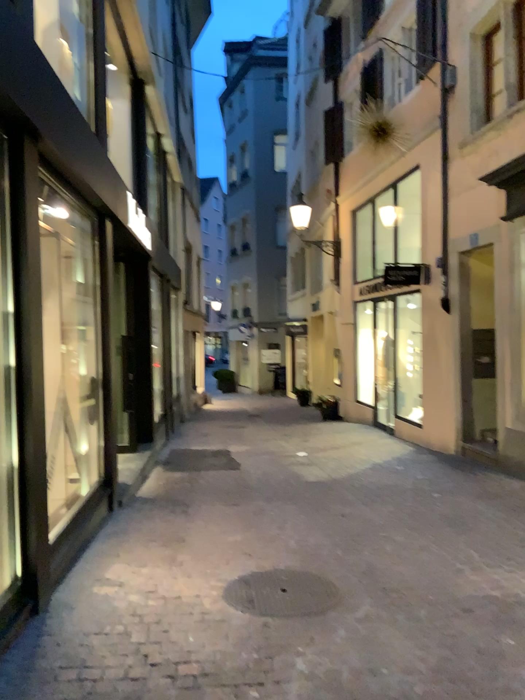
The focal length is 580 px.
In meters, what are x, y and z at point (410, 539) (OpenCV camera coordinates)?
(1.09, 1.43, 4.25)

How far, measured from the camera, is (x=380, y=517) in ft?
15.4

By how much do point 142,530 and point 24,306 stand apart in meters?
2.18

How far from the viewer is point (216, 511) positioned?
4.91m

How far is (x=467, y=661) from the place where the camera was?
253 cm

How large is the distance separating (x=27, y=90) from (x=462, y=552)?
379 centimetres

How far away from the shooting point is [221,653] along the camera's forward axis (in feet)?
8.66

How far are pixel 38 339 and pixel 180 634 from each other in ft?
5.42

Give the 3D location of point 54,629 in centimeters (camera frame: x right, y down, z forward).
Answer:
(-101, 141, 285)

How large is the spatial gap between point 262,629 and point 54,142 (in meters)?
2.82

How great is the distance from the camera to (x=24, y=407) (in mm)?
3000

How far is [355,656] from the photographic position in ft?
8.55

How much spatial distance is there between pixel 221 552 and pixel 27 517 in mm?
1509

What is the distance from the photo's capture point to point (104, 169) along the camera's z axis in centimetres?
396

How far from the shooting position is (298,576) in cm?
348

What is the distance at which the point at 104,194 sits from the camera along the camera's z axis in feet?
13.2

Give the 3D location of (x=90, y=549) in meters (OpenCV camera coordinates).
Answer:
(-1.17, 1.42, 3.99)
